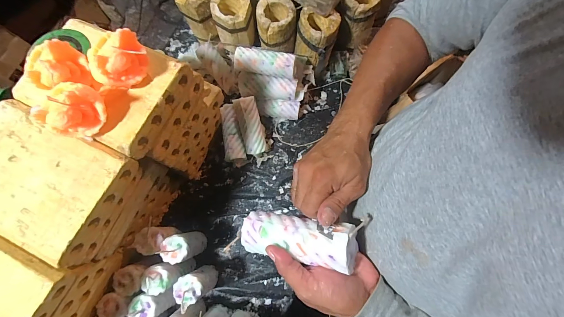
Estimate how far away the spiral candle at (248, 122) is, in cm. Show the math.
Opposite edges: (242, 97), (259, 153)
True size ≈ 14.0 cm
Size in pixels = √((259 - 242)² + (153 - 97)²) = 59 px
Focal length ≈ 260 px
Depth = focal length · true size / size in pixels = 260 · 14.0 / 59 = 61.7 cm
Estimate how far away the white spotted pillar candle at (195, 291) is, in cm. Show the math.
Opposite edges: (175, 301), (214, 267)
True size ≈ 10.4 cm
Size in pixels = √((214 - 175)² + (301 - 267)²) = 52 px
Depth = focal length · true size / size in pixels = 260 · 10.4 / 52 = 52.0 cm
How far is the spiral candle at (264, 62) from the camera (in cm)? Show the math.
Opposite edges: (233, 56), (294, 67)
True size ≈ 13.9 cm
Size in pixels = √((294 - 233)² + (67 - 56)²) = 62 px
Depth = focal length · true size / size in pixels = 260 · 13.9 / 62 = 58.3 cm
